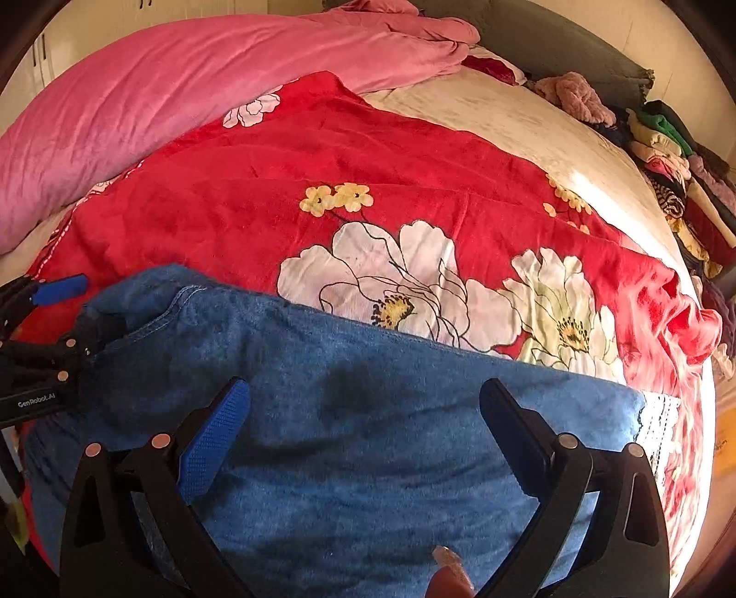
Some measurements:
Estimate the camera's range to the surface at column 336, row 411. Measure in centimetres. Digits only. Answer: 12.3
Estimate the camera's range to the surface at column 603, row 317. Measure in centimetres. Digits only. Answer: 18.7
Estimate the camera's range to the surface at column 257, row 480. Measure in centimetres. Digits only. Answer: 10.6
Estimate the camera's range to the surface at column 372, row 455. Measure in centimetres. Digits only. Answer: 11.4
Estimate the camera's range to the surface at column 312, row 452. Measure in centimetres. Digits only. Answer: 11.2
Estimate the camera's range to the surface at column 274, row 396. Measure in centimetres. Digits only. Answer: 12.1
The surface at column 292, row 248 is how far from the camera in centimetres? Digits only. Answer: 17.7
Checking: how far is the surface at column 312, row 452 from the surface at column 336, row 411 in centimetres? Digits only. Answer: 2.3
